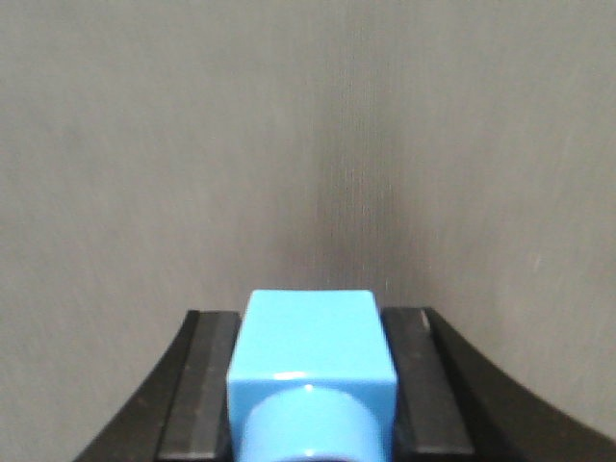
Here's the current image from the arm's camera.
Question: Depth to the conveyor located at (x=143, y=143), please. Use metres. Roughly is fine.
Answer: Close to 0.34 m.

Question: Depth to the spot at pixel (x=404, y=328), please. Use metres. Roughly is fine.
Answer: Close to 0.10 m.

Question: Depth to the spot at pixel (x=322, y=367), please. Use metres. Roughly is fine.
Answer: Close to 0.08 m.

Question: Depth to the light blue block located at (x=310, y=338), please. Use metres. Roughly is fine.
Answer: Close to 0.09 m.

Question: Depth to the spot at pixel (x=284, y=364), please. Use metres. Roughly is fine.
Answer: Close to 0.08 m.

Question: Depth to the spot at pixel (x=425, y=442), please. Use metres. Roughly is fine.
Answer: Close to 0.07 m.

